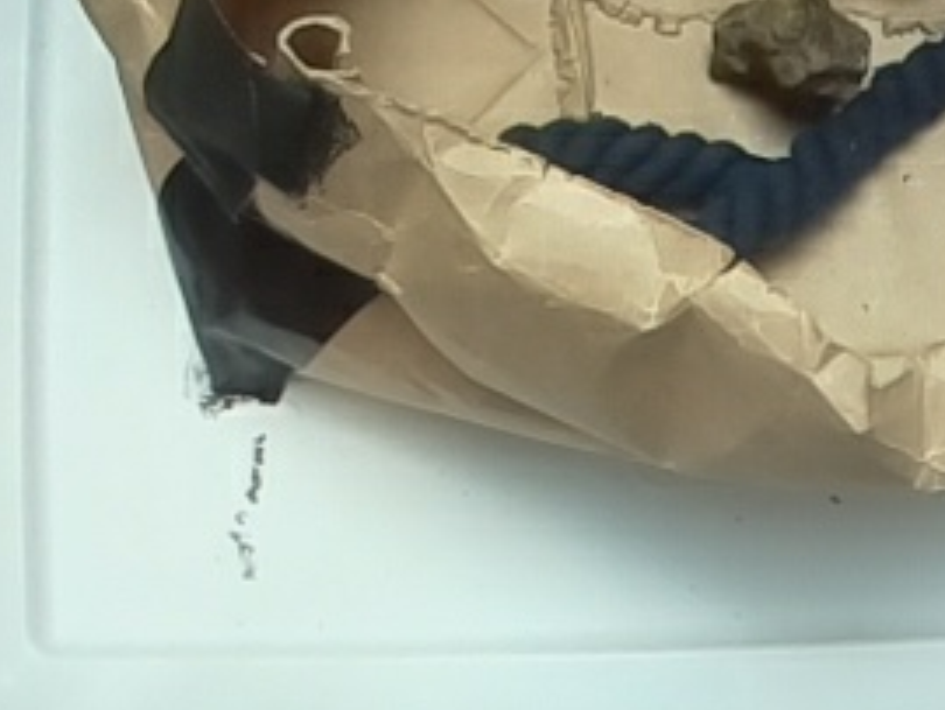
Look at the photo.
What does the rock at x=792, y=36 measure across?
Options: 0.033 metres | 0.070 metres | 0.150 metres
0.033 metres
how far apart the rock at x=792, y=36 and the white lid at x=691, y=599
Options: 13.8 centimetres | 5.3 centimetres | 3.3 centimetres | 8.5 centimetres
13.8 centimetres
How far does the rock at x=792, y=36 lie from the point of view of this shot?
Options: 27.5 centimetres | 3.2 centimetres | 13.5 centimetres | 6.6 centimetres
27.5 centimetres
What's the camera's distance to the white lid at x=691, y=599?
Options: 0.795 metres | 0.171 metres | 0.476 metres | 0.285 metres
0.285 metres
